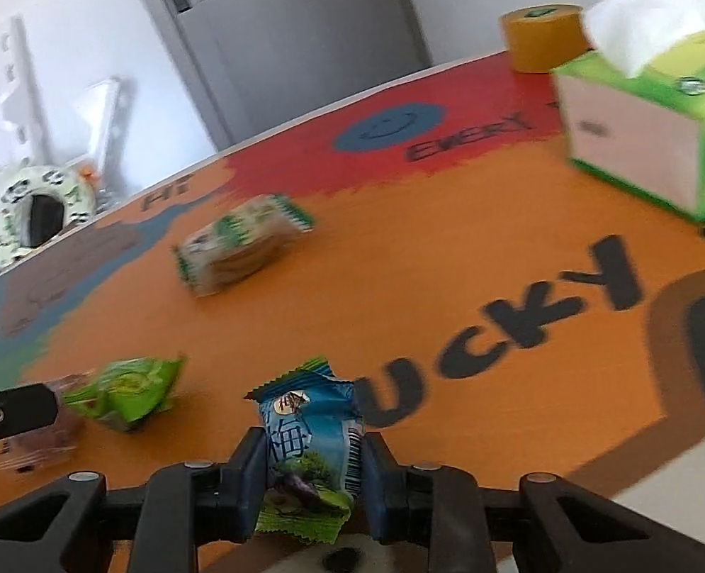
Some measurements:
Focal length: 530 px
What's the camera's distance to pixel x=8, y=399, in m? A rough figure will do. 0.18 m
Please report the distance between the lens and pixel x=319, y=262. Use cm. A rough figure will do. 29 cm
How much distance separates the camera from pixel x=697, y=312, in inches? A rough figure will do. 7 in
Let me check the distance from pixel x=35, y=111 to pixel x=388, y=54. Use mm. 1327 mm
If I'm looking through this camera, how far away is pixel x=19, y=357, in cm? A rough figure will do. 34 cm
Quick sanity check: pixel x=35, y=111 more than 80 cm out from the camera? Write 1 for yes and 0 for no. 1
